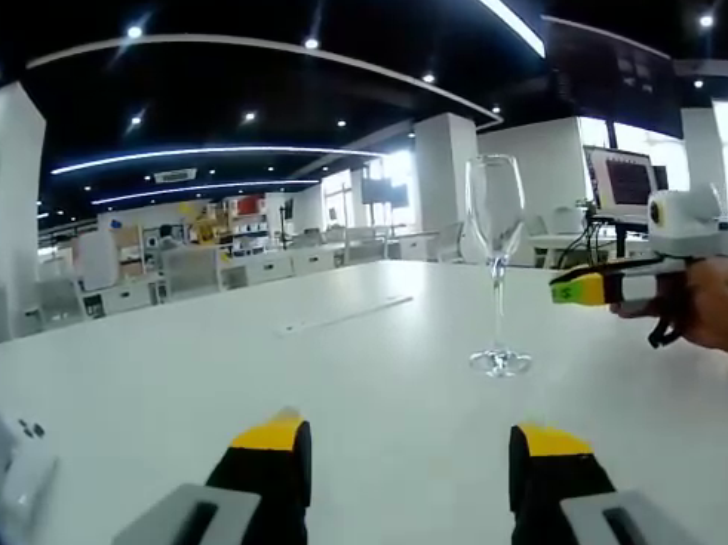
Query: Which of the white counter at (x=352, y=400) and the surface at (x=418, y=74) is the camera farther from? Tell me briefly.
Result: Farther: the surface at (x=418, y=74)
Query: Which of the surface at (x=159, y=144) and the surface at (x=288, y=265) is the camera farther from? Tell me briefly.
Result: Farther: the surface at (x=159, y=144)
Query: Which of the surface at (x=455, y=236) and the surface at (x=377, y=305) is the camera farther from? Tell me briefly.
Result: Farther: the surface at (x=455, y=236)
Query: Which of the surface at (x=540, y=283) and the surface at (x=337, y=338) is the camera farther from? Tell me briefly.
Result: Farther: the surface at (x=540, y=283)
Query: I need the actual distance from the surface at (x=455, y=236) to the white counter at (x=352, y=400), not the on-screen one. (in feet) Tell me briefly.
Result: Around 12.4 feet, point to point.
Query: Distance from the surface at (x=540, y=283) to the surface at (x=418, y=74) in feet? Tell me briefly.
Result: 11.7 feet or so.
